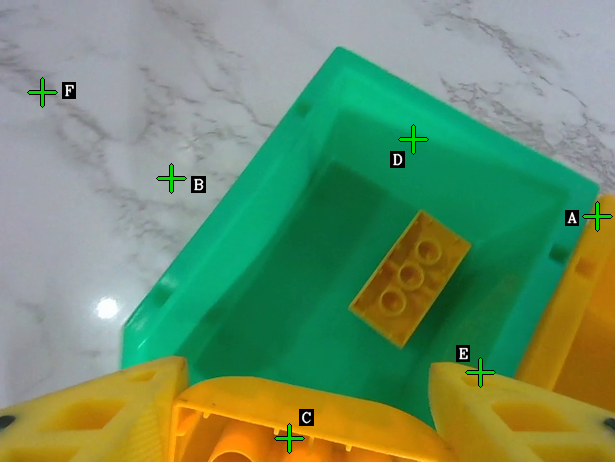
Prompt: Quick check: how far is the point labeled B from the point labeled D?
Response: approximately 14.3 cm

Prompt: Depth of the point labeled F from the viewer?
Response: approximately 24.3 cm

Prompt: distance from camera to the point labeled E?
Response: approximately 8.1 cm

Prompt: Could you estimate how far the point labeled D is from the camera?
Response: approximately 16.8 cm

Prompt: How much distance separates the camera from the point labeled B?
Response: approximately 22.8 cm

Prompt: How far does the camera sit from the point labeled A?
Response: approximately 14.0 cm

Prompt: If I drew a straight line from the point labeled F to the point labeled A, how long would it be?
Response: approximately 31.1 cm

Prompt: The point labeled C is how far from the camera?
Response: approximately 8.9 cm

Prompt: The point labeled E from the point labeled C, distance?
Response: approximately 4.6 cm

